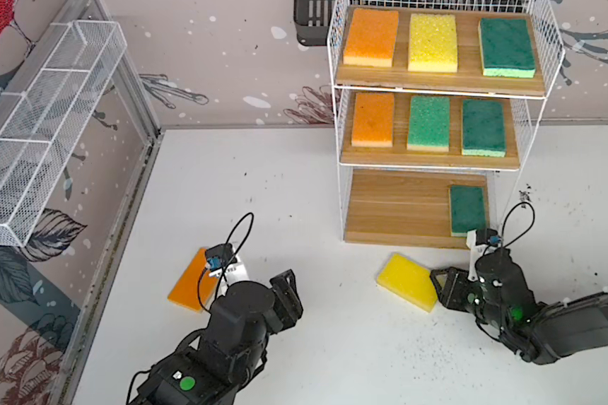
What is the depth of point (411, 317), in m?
0.93
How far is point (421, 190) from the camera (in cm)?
110.5
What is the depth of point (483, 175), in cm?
113.0
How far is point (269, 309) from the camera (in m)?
0.59
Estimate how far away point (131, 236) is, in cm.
104.8
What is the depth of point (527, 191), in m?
1.11
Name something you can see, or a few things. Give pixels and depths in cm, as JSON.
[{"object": "dark green sponge front", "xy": [483, 121], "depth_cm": 86.1}, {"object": "orange sponge near shelf", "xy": [372, 123], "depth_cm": 87.3}, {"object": "middle wooden shelf board", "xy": [399, 154], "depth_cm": 85.8}]
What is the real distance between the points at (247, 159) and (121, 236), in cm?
31.3
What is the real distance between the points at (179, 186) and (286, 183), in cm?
23.4
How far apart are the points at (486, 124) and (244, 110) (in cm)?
63.0
